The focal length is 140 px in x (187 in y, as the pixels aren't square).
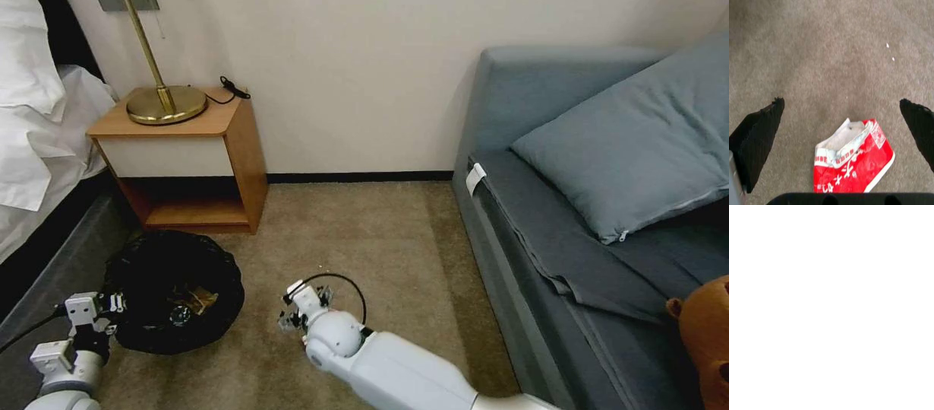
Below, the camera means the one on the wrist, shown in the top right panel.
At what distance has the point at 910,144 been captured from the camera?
296 millimetres

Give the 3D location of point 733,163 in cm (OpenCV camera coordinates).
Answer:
(-4.6, 2.1, 6.4)

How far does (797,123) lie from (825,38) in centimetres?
17.8

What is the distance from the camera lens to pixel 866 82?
0.325 metres

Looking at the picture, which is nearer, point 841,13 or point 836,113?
point 836,113

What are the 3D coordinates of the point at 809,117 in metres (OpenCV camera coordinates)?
(-0.044, 0.022, 0.275)

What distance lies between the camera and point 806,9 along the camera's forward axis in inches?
14.31

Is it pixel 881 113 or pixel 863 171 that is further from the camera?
pixel 881 113

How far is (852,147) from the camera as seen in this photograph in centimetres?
21.1

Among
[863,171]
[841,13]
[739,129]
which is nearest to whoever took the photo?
[739,129]

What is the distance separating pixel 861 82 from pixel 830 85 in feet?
0.249

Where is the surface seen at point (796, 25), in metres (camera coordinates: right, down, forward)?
(-0.087, -0.143, 0.341)

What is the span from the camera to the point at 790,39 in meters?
0.325

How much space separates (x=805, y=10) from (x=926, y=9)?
1.308ft

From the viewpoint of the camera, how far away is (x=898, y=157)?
0.926 feet

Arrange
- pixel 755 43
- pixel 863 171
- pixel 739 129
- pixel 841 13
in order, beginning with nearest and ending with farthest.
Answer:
pixel 739 129, pixel 863 171, pixel 755 43, pixel 841 13

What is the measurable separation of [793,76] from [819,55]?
0.235 feet

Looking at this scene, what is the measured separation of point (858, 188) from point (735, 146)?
21.4 centimetres

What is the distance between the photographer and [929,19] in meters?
0.447

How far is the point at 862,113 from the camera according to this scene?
0.983 ft

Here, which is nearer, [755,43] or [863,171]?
[863,171]

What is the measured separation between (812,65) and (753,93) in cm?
12.7

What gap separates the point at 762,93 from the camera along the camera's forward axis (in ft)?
0.897
